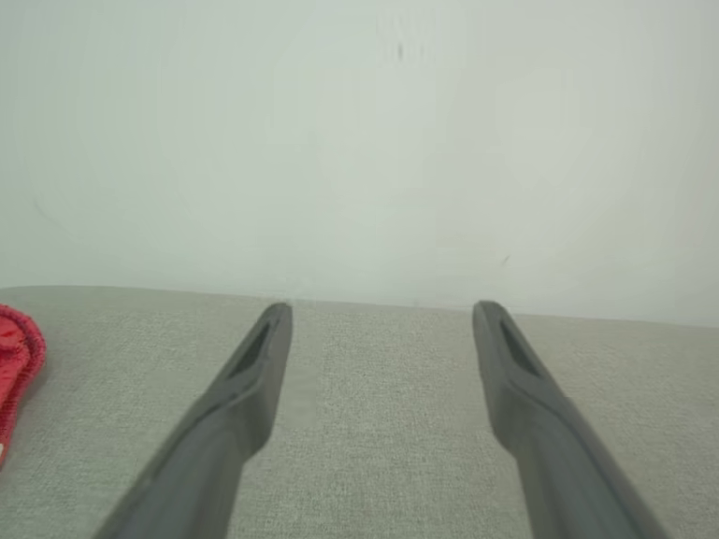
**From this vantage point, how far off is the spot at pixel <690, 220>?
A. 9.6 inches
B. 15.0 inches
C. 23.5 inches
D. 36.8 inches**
C

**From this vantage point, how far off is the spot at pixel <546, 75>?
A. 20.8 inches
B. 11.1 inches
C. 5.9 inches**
A

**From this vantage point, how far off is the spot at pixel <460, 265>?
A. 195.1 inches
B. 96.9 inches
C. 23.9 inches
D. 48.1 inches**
C

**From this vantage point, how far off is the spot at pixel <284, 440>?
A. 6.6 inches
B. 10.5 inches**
B

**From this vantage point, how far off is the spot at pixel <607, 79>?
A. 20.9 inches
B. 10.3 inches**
A

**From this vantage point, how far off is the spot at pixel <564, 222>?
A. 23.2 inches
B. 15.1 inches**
A

